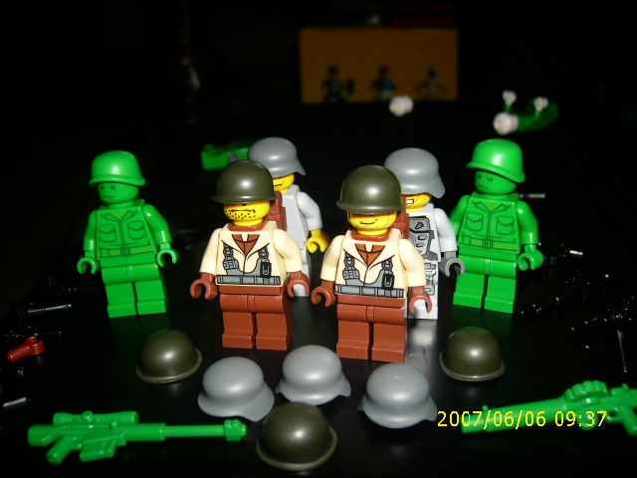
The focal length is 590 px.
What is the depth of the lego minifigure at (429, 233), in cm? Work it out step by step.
Edge pixels: (408, 147), (436, 319)
Physical size ≈ 4.3 cm
Size in the image = √((436 − 408)² + (319 − 147)²) = 174 px
Distance = focal length × physical size / size in the image = 590 × 4.3 / 174 = 14.6 cm
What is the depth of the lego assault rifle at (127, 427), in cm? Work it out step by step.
Edge pixels: (28, 441), (241, 421)
Physical size ≈ 4.0 cm
Size in the image = √((241 − 28)² + (441 − 421)²) = 214 px
Distance = focal length × physical size / size in the image = 590 × 4.0 / 214 = 11.0 cm
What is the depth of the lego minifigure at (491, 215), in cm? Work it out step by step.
Edge pixels: (493, 139), (500, 312)
Physical size ≈ 4.3 cm
Size in the image = √((500 − 493)² + (312 − 139)²) = 173 px
Distance = focal length × physical size / size in the image = 590 × 4.3 / 173 = 14.7 cm
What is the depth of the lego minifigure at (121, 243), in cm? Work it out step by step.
Edge pixels: (134, 155), (110, 317)
Physical size ≈ 4.2 cm
Size in the image = √((134 − 110)² + (317 − 155)²) = 164 px
Distance = focal length × physical size / size in the image = 590 × 4.2 / 164 = 15.1 cm
